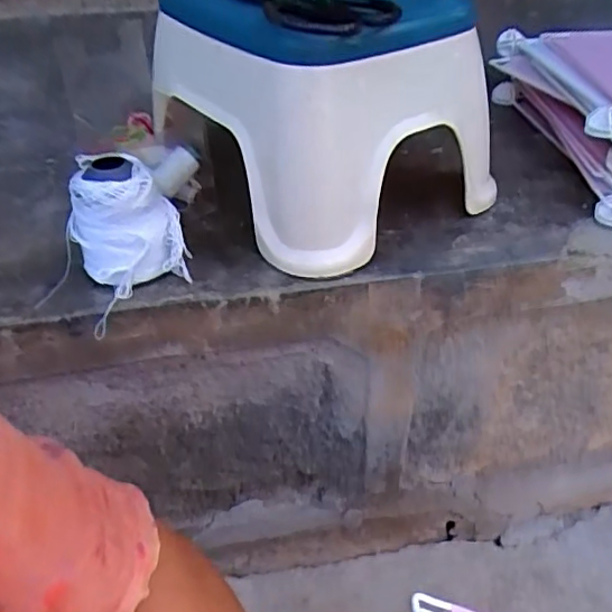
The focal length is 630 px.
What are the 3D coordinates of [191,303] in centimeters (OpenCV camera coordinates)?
(-9.4, -0.2, 52.6)

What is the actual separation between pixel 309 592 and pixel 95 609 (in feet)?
1.944

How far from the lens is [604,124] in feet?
1.874

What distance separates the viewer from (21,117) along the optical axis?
2.864 ft

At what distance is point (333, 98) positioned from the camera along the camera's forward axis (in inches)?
20.40

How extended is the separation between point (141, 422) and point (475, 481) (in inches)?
16.09

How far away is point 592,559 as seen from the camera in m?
0.818

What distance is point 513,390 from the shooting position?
0.681 meters

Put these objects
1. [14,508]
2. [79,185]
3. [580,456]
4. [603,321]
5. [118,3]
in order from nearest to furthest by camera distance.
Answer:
[14,508], [79,185], [603,321], [580,456], [118,3]

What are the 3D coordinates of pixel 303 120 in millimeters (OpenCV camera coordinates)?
(-2, -160, 554)

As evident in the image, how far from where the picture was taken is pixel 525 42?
2.837ft

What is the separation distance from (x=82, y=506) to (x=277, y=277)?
0.982 ft

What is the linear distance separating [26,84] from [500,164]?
0.686m

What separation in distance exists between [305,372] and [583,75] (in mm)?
625

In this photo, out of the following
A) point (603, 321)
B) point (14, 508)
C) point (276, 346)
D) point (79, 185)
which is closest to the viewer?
point (14, 508)

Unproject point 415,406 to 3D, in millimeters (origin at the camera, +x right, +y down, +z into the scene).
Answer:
(115, 106, 658)

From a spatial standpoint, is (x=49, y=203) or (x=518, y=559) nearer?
(x=49, y=203)

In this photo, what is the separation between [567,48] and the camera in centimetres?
85.2

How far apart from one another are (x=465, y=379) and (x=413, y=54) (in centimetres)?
32.0

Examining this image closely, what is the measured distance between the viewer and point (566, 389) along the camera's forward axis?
70.5 centimetres

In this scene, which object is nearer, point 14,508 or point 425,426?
point 14,508

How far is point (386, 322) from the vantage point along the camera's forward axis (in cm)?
56.4

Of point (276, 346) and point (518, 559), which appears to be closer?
point (276, 346)
